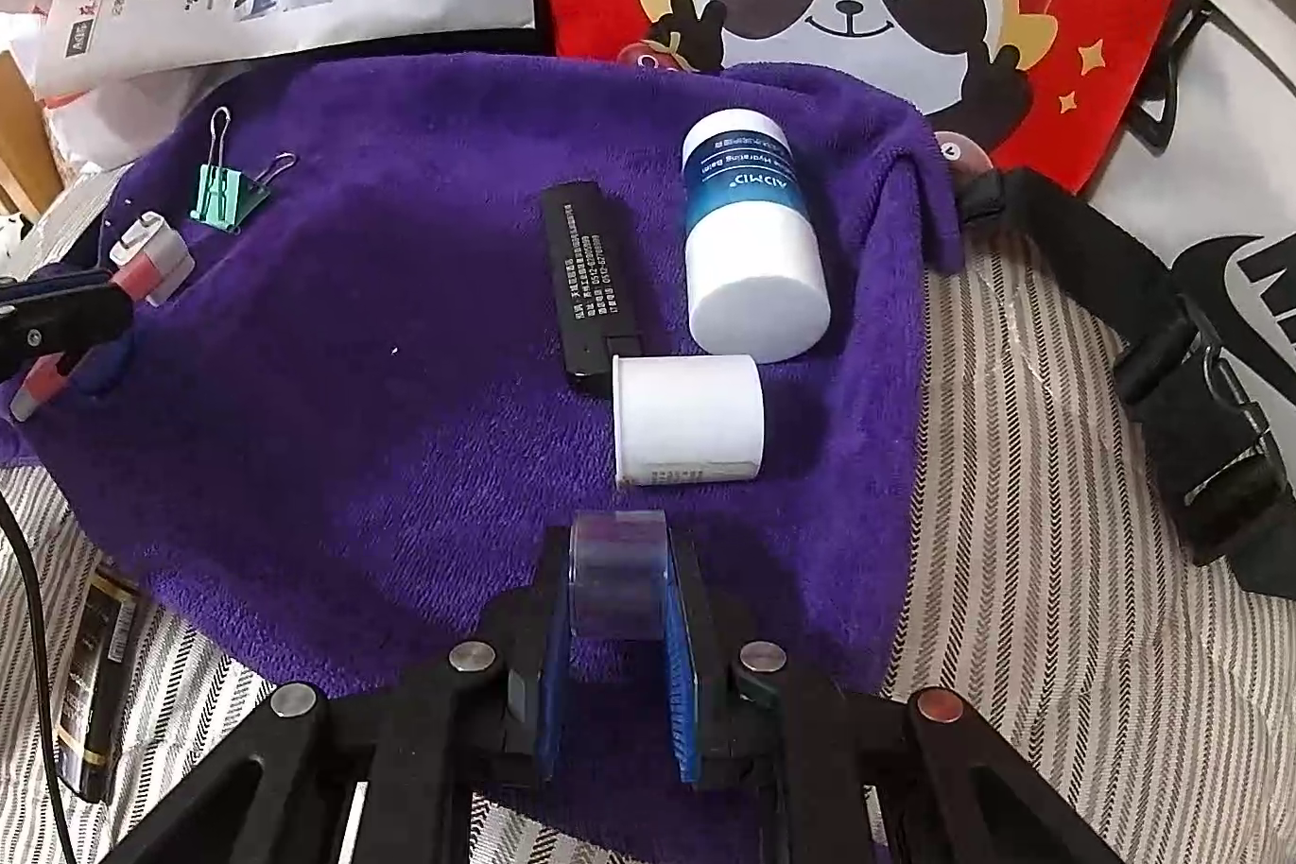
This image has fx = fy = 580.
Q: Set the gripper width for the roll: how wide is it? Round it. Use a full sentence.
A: Measured across, the roll comes to 3 centimetres.
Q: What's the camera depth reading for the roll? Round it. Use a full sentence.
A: From the viewpoint of this photo, the roll is 12 centimetres away.
